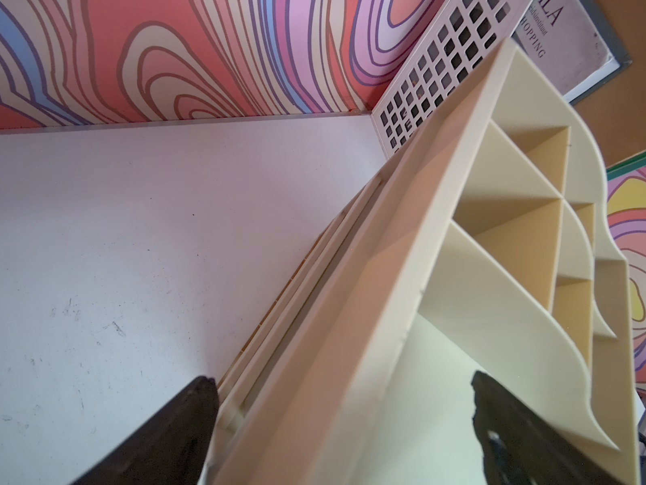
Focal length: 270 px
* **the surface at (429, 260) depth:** 0.068 m.
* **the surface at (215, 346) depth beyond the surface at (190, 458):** 0.214 m.
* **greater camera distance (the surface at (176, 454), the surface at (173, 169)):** The surface at (173, 169).
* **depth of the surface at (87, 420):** 0.249 m.
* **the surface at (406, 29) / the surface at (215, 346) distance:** 0.466 m.
